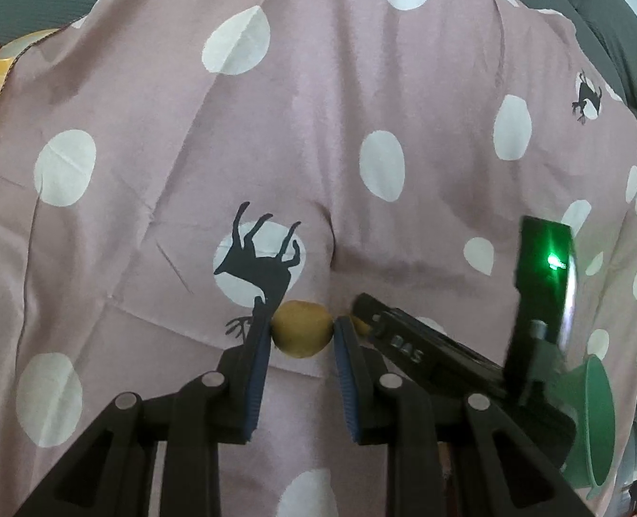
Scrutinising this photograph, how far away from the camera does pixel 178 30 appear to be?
0.173 meters

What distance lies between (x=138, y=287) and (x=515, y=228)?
422mm

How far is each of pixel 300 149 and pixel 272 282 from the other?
4.31 inches

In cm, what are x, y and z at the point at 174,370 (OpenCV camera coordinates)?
(-9.0, 7.1, 15.9)

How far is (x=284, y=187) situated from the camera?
0.233 meters

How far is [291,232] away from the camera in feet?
0.743

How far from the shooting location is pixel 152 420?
64mm

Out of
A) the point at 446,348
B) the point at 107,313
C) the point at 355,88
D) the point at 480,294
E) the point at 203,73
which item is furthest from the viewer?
the point at 480,294

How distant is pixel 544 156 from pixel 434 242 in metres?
0.182

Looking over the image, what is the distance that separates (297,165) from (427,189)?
0.156 m

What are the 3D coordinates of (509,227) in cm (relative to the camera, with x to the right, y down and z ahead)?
(25.4, -3.9, 32.6)

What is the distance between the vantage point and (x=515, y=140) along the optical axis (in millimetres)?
249

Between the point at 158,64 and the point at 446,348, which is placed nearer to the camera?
the point at 446,348

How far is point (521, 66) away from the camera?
0.203m

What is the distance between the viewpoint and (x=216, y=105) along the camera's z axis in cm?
19.2

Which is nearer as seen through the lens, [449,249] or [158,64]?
[158,64]

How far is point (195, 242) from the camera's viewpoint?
0.679ft
